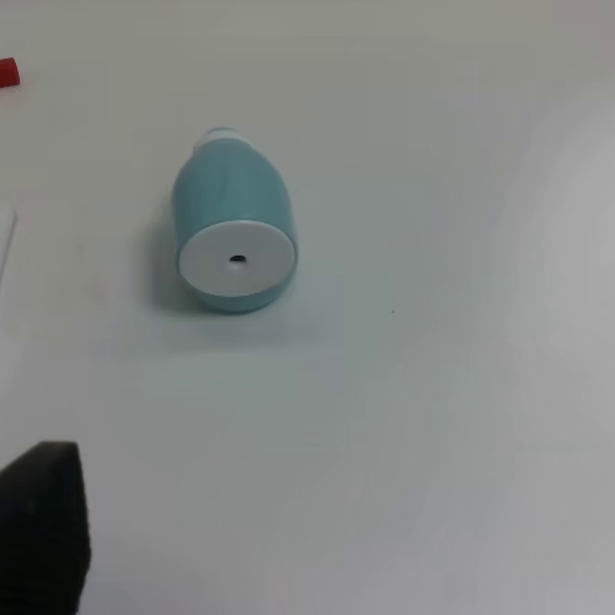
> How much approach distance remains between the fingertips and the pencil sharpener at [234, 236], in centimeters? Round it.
27 cm.
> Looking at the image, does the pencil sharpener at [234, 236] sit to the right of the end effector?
No.
